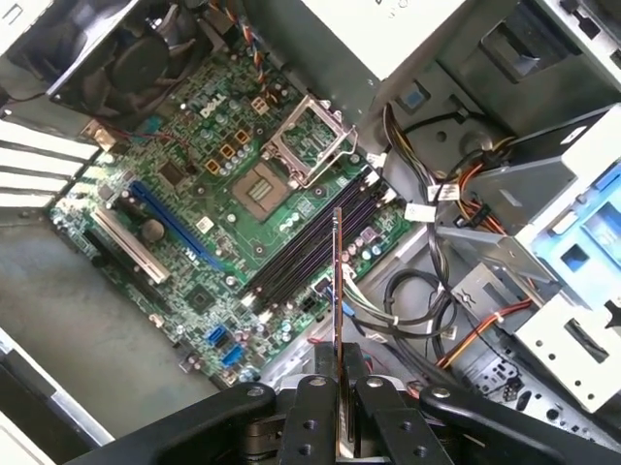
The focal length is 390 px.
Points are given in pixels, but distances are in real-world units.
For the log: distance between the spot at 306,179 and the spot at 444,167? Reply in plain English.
Around 12.7 cm, point to point.
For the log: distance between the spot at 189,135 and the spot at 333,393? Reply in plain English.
Around 29.4 cm, point to point.
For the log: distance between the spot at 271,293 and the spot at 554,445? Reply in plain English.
Around 27.6 cm, point to point.
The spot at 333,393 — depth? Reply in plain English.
Approximately 10.9 cm.
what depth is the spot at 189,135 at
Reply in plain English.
Around 34.3 cm.
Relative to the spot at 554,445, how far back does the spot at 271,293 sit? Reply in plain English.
by 26.1 cm
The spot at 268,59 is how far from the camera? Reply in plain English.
The depth is 33.8 cm.
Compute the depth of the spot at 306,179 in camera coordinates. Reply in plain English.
Roughly 33.5 cm.
